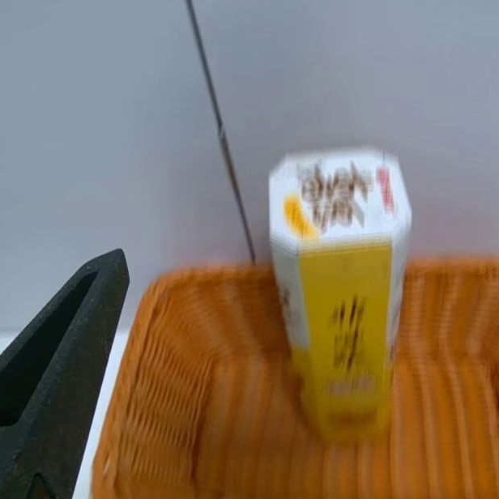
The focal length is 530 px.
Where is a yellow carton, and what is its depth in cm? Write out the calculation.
Location: (340, 206)
Edge pixels: (281, 298), (401, 292)
Apparent span = √((401 − 281)² + (298 − 292)²) = 120 px
Actual span ≈ 5.7 cm
Depth = focal length × actual span / apparent span = 530 × 5.7 / 120 = 25.2 cm
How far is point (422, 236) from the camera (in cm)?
37.7
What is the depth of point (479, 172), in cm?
33.2
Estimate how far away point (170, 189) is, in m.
0.35
